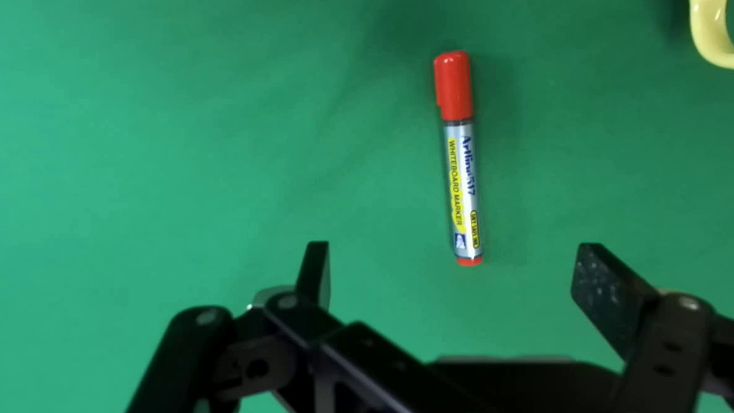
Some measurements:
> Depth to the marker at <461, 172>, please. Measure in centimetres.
about 27.0 cm
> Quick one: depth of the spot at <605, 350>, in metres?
about 0.332 m
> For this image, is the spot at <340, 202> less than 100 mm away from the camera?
no
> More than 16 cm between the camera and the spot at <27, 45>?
yes
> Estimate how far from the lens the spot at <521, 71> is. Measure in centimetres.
about 26.1 cm
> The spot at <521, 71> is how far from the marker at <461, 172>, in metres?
about 0.067 m
